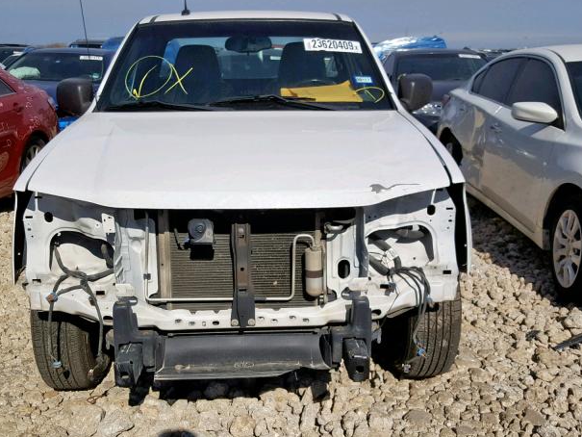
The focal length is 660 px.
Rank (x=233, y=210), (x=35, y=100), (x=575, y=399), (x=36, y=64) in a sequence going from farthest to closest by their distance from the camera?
(x=36, y=64)
(x=35, y=100)
(x=575, y=399)
(x=233, y=210)

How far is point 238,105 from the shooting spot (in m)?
3.98

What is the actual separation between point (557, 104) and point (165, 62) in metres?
2.82

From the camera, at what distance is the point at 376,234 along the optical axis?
3050mm

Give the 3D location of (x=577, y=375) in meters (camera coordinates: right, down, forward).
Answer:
(1.58, 0.87, 3.69)

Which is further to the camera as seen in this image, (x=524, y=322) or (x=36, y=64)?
(x=36, y=64)

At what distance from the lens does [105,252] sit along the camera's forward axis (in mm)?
2975

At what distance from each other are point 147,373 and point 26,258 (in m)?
1.12

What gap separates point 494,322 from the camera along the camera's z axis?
440 centimetres

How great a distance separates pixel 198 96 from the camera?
4.10 meters

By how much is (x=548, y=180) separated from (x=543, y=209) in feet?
0.71

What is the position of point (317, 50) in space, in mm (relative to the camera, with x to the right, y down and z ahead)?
(177, -1105, 4379)

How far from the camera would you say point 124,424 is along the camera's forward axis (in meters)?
3.31

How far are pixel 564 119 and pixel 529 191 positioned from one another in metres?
0.59

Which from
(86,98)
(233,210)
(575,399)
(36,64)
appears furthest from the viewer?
(36,64)

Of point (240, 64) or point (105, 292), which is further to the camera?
point (240, 64)

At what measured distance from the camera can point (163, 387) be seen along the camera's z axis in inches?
144

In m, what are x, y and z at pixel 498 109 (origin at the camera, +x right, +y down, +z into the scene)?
(1.79, -0.94, 5.75)

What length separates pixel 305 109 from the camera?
3984mm

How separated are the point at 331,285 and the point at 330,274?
1.9 inches

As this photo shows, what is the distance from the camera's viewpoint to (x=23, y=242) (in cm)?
314

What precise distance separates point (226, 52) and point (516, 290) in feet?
8.72
